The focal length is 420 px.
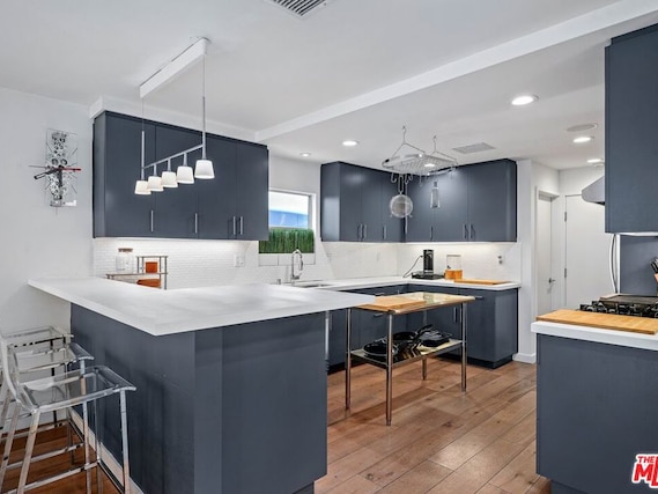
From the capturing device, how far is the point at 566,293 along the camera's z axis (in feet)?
19.0

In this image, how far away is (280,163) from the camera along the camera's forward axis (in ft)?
16.0

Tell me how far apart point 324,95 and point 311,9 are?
1.17m

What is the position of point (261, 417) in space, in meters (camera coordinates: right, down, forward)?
(-0.31, 0.79, 1.97)

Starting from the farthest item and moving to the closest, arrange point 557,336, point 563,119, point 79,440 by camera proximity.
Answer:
1. point 563,119
2. point 79,440
3. point 557,336

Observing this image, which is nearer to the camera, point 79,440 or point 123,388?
point 123,388

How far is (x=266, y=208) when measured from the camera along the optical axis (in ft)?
14.1

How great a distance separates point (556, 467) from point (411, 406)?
1.49m

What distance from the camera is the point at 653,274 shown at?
3.47 meters

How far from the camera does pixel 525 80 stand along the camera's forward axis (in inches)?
105

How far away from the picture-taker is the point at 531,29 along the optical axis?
2.24 metres

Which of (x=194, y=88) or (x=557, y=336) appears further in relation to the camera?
(x=194, y=88)

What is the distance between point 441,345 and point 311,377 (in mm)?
1997

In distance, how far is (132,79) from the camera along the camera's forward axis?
2.85 metres

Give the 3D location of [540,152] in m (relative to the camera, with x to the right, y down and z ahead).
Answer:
(2.29, -1.03, 4.67)

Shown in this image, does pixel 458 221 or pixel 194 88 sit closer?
pixel 194 88

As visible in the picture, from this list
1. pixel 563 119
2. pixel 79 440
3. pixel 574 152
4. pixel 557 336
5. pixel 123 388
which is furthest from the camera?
pixel 574 152

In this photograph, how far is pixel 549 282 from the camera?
18.8 ft

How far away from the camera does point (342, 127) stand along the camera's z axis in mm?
3680

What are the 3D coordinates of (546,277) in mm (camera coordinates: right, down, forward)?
(2859, 396, 5672)

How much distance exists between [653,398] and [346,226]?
362 cm

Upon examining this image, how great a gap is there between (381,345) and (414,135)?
6.36ft

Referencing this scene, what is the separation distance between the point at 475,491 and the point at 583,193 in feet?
6.37
